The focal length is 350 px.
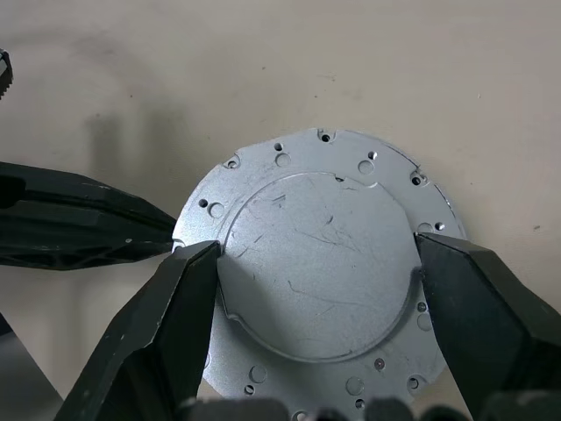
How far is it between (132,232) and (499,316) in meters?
0.104

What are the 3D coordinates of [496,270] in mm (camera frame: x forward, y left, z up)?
(72, -46, -13)

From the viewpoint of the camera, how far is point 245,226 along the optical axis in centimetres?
10.1

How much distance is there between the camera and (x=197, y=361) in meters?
0.079

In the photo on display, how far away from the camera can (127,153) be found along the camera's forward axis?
0.164m

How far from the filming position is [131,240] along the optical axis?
115 mm

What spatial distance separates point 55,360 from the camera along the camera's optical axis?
151mm

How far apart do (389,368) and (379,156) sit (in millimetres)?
60

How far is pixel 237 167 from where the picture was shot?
106 millimetres

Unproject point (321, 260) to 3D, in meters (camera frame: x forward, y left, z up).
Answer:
(0.097, -0.013, -0.014)

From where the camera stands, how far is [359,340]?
92mm

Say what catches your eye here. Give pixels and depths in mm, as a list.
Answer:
- lid [319, 273]: 97 mm

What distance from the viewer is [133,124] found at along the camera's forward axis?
166 millimetres

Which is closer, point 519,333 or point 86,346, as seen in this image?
point 519,333

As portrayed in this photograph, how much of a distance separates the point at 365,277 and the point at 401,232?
1.7 cm

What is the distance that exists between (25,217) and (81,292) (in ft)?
0.194

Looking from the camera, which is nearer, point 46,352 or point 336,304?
point 336,304

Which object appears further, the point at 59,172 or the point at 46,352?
the point at 46,352
